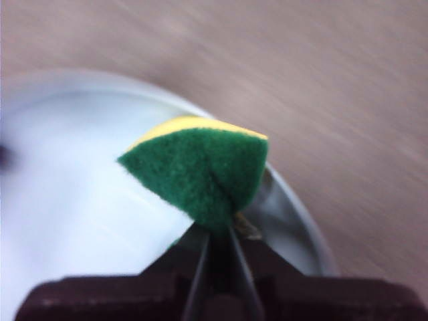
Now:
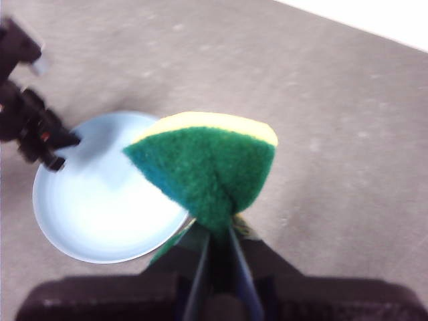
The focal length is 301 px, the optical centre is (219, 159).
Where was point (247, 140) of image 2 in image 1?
moved
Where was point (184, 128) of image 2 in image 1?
moved
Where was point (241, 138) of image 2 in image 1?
moved
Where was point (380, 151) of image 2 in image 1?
out of view
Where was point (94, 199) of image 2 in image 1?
[103, 207]
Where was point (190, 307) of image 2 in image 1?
on the gripper
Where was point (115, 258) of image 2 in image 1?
hidden
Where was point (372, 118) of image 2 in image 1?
out of view
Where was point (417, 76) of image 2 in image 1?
out of view
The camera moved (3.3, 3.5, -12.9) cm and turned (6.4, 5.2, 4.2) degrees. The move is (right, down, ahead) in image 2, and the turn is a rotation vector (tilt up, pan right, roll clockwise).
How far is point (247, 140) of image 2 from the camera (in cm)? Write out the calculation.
Same point in image 1: it moved, so can't triangulate
Estimated depth ≈ 10.4 cm
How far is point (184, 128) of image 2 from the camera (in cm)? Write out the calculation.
Same point in image 1: it moved, so can't triangulate
Estimated depth ≈ 10.3 cm
